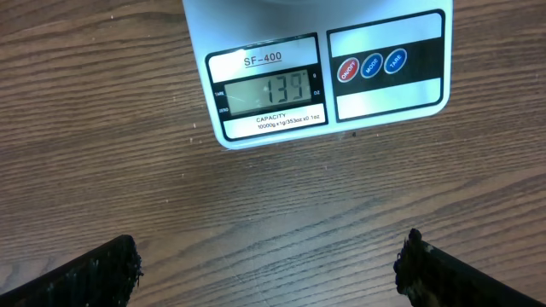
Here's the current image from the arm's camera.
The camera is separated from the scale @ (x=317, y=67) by 16.8 cm.
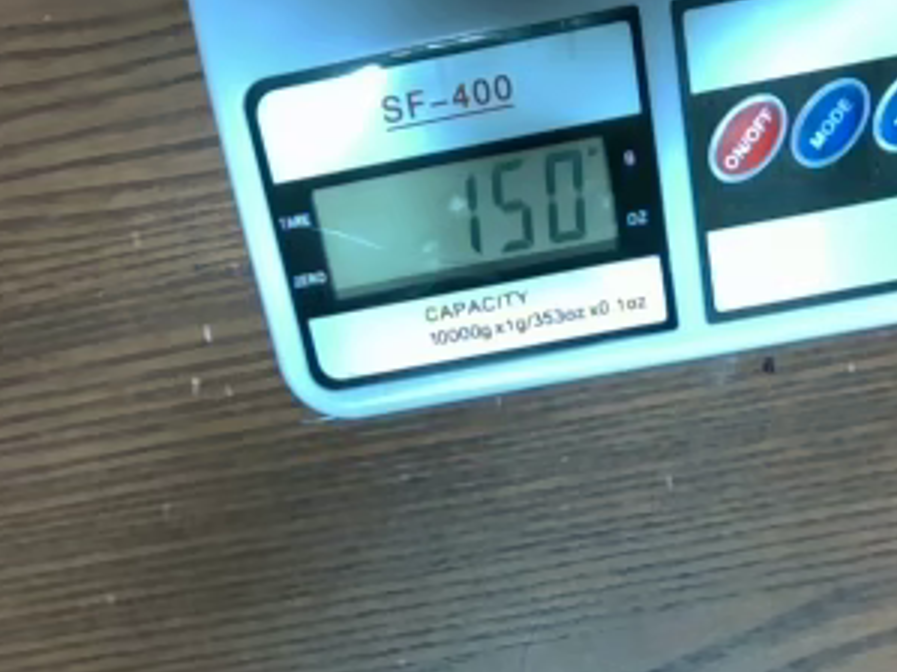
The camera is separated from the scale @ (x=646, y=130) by 16.8 cm.
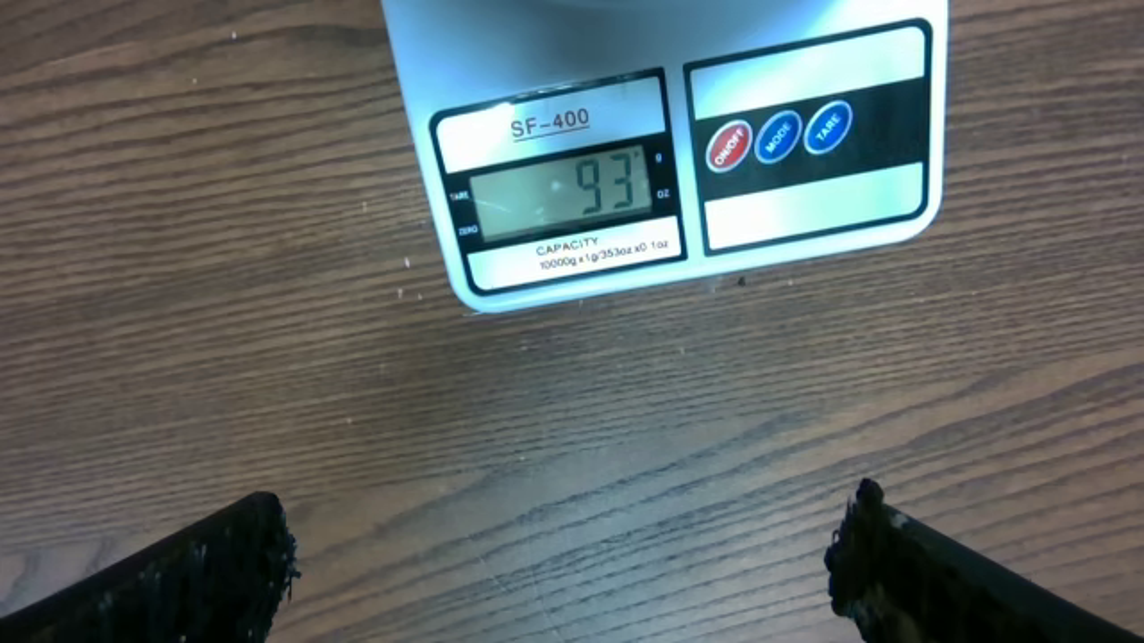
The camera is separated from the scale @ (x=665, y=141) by 16.8 cm.
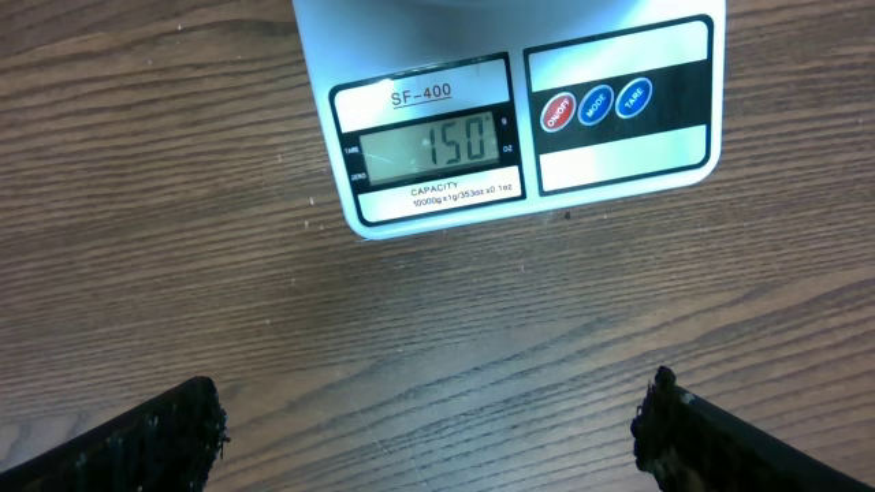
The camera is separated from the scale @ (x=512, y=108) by 16.8 cm.
